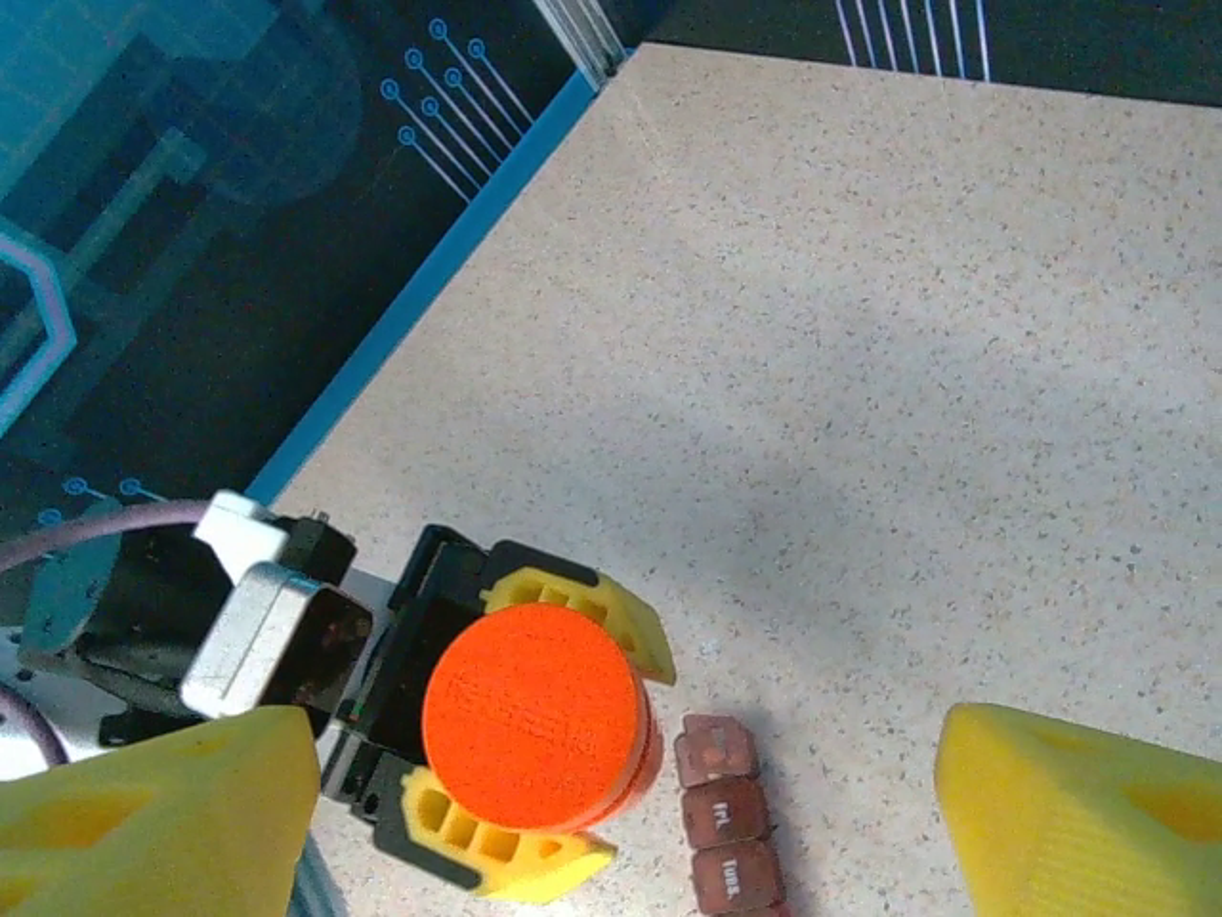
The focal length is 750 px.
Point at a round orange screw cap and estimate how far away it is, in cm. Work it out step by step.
Pixel: (537, 705)
Endpoints: (472, 627), (599, 818)
Span in pixels = √((599 - 472)² + (818 - 627)²) = 229 px
Physical span ≈ 5.4 cm
Depth = focal length × physical span / span in pixels = 750 × 5.4 / 229 = 17.7 cm
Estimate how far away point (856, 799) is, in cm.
36.2
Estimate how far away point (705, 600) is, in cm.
44.9
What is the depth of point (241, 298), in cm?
69.4
